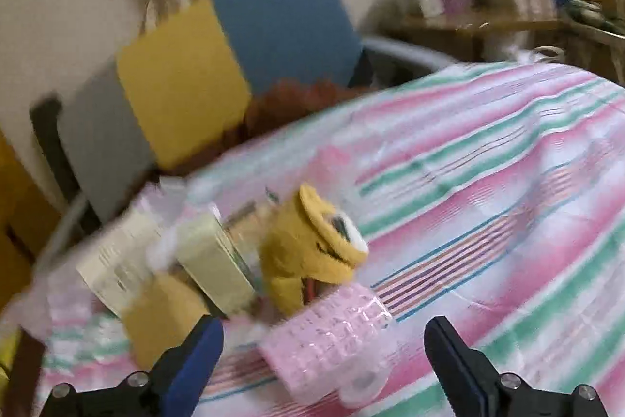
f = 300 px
Operator: How wide is the yellow plush toy at pixel column 303, row 248 where the fingers would close on it? Tell me briefly.
Robot: That'd be about 0.064 metres.
Operator: Give me the range from the camera to the yellow plush toy at pixel column 303, row 248. Tell me briefly.
Robot: Around 0.163 metres.
